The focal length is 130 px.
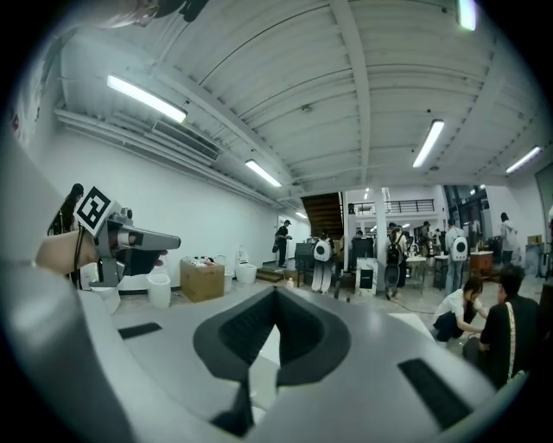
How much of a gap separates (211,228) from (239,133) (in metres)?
2.243

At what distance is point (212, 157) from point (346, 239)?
12.688ft

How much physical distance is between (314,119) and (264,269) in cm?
406.8

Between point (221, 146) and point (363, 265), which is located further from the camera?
point (363, 265)

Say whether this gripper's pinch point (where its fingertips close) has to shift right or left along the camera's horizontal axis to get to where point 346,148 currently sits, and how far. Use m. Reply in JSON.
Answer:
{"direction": "right", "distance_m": 1.321}

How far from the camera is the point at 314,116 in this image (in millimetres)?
1570

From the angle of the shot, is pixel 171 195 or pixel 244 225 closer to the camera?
pixel 171 195

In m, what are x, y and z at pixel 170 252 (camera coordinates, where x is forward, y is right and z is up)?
(2.132, -2.149, -0.583)

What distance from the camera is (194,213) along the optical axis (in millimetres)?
2653

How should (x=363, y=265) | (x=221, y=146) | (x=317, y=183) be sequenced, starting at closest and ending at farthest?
1. (x=221, y=146)
2. (x=363, y=265)
3. (x=317, y=183)

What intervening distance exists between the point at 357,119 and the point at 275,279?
4.018m

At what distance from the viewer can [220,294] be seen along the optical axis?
7.139 ft

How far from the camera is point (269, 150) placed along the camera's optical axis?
2286 millimetres

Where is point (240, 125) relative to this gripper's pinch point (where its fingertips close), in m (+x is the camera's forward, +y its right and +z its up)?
(1.544, -0.562, 1.527)

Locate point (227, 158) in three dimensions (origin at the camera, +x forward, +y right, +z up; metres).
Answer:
(2.595, -1.119, 1.415)

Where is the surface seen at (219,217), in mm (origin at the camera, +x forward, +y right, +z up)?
(3231, -1530, 140)

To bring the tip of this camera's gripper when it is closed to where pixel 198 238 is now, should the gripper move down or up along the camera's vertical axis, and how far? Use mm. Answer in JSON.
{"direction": "down", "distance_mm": 298}

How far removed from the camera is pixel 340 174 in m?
3.141

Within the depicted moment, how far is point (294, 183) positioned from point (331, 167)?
0.994 m

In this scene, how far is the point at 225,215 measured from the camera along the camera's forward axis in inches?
133.07

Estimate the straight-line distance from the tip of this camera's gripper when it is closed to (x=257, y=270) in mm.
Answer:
4221

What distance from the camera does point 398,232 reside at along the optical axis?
2.164m

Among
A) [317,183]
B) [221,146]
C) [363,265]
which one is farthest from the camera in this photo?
[317,183]

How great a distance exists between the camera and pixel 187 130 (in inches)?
65.26

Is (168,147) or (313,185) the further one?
(313,185)

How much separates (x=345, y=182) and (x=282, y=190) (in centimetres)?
199.8

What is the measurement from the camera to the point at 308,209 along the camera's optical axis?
15.752 ft
